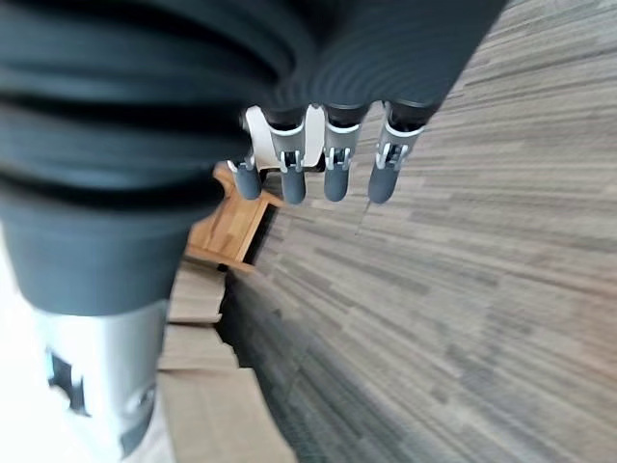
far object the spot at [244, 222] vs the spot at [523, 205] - the spot at [244, 222]
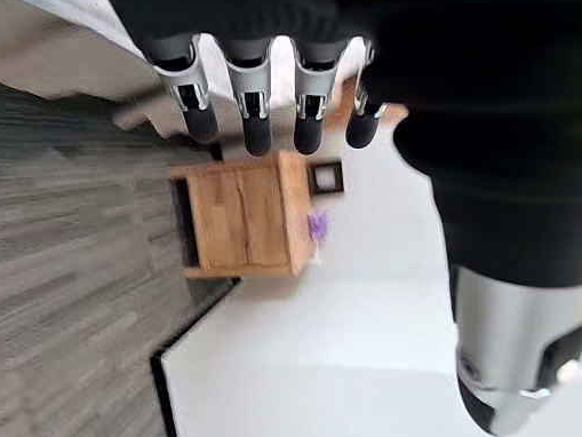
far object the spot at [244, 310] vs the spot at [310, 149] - the spot at [244, 310]
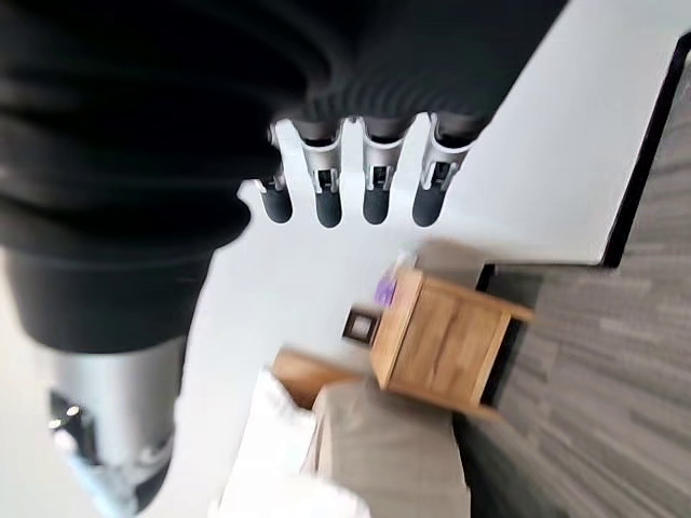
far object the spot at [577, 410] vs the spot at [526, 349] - the spot at [526, 349]
